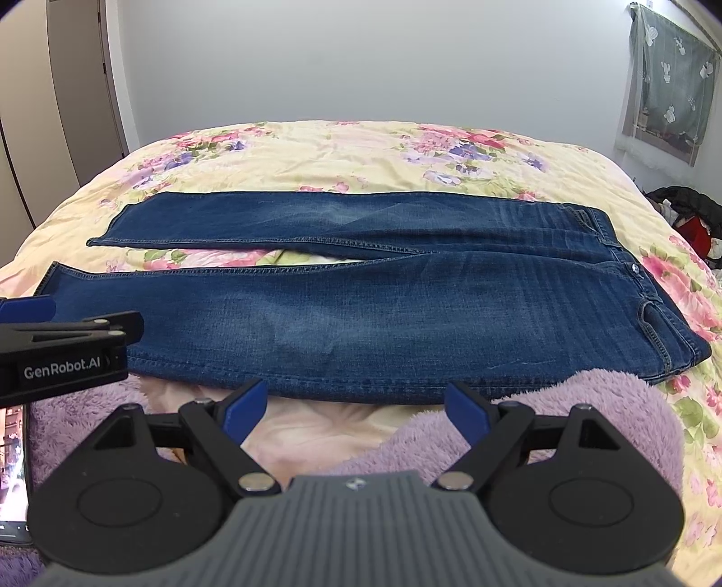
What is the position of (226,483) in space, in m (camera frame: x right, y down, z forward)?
(-0.026, 0.036, 0.057)

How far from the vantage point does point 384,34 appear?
1.563 metres

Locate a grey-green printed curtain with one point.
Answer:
[677, 77]

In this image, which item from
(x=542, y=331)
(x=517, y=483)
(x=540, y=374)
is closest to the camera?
(x=517, y=483)

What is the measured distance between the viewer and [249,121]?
2189 millimetres

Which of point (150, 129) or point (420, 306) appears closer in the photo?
point (420, 306)

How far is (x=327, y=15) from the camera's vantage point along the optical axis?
5.025 ft

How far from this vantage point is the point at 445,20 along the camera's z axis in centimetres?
140.1

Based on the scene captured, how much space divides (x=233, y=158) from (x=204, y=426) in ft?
2.809

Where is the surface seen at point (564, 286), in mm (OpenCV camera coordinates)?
(278, -23, 391)

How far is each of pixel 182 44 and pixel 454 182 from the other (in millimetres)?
2661

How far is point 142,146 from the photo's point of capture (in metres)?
2.535

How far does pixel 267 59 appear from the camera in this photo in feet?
5.982

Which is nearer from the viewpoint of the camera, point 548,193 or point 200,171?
point 548,193

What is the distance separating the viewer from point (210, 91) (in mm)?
2065

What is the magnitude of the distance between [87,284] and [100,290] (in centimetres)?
4.0

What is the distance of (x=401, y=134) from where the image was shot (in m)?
0.876

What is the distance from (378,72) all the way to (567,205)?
68.77 inches
